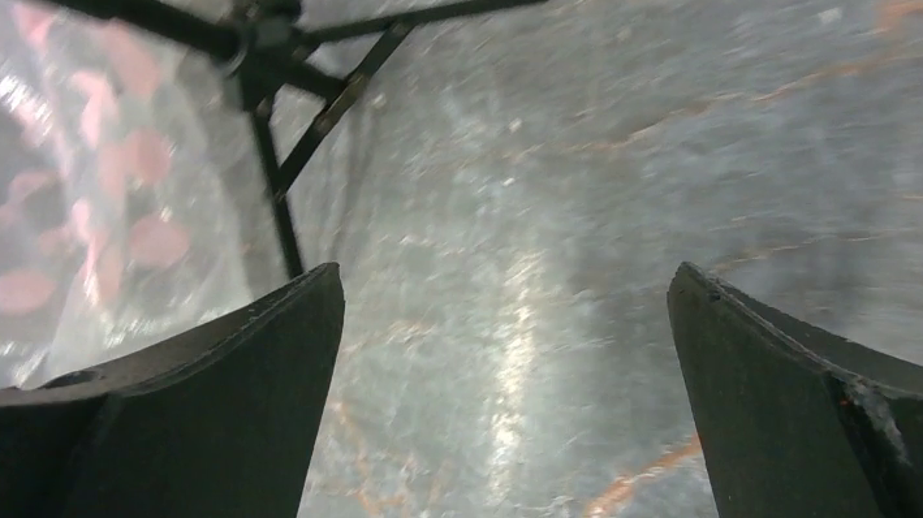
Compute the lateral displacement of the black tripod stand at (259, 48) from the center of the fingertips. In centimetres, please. 9.4 to the left
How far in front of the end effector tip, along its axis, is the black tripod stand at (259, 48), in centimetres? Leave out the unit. 10.1
